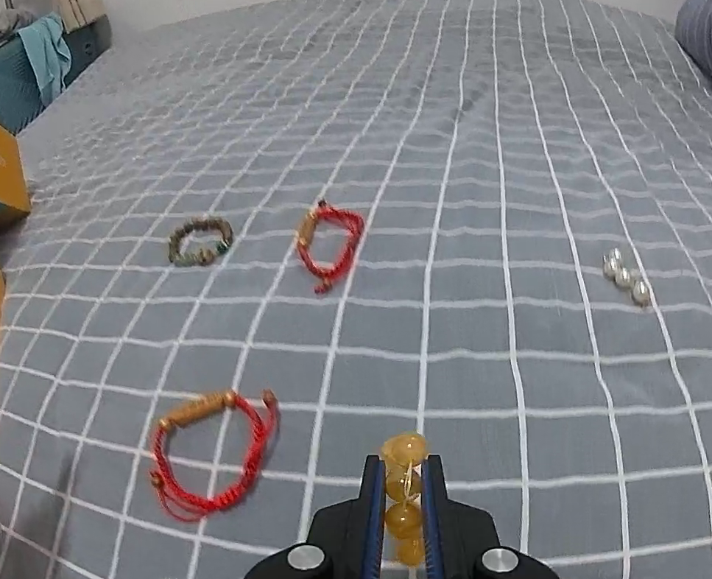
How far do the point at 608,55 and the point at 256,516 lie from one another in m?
0.867

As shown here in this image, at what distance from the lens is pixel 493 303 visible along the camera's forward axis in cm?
26.2

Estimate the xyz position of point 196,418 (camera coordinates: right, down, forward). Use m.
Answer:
(-0.086, 0.065, 0.224)

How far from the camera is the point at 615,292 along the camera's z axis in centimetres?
25.8

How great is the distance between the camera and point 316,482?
0.642ft

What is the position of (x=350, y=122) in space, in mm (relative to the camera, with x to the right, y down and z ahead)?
(-9, -193, 501)

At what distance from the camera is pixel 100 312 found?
0.308m

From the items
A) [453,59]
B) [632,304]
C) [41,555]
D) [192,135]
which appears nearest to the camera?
[41,555]

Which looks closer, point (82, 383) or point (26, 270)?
point (82, 383)

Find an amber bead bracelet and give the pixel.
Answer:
(403, 451)

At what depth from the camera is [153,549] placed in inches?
7.00

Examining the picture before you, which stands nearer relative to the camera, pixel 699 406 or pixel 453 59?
pixel 699 406

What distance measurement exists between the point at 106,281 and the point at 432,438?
0.287 meters

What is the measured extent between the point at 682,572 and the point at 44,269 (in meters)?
0.527

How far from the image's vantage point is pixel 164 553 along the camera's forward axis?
0.176 meters

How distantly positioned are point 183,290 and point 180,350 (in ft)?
0.199

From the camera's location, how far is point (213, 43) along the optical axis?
0.873 meters

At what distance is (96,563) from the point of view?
17.4 centimetres
